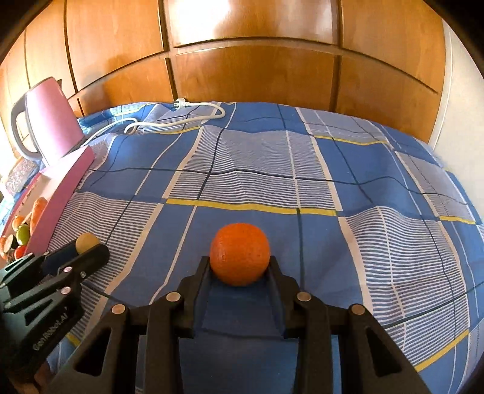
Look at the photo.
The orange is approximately 3.5 centimetres in width.
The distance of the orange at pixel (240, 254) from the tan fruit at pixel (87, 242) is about 13.1 centimetres.
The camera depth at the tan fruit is 11.8 centimetres.
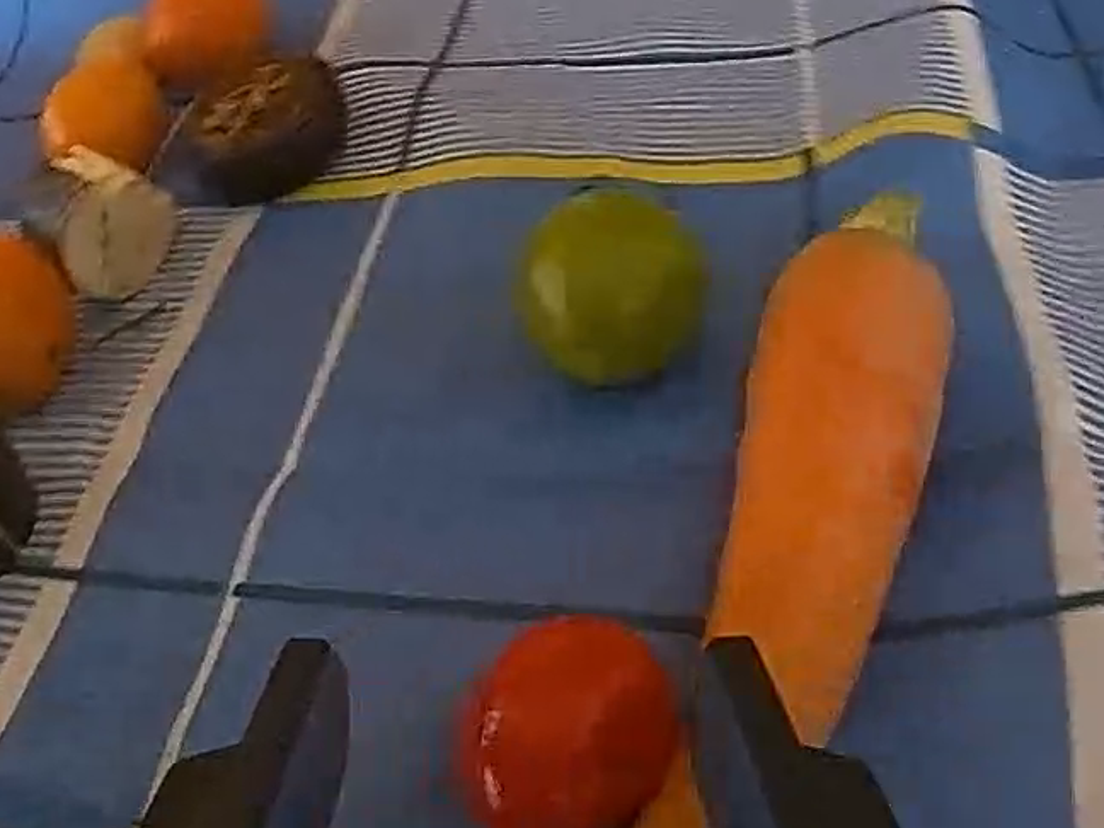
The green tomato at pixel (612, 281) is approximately 3.3 centimetres in width.
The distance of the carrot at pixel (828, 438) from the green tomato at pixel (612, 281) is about 4.8 centimetres.
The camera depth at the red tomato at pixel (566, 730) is 12.2 centimetres.
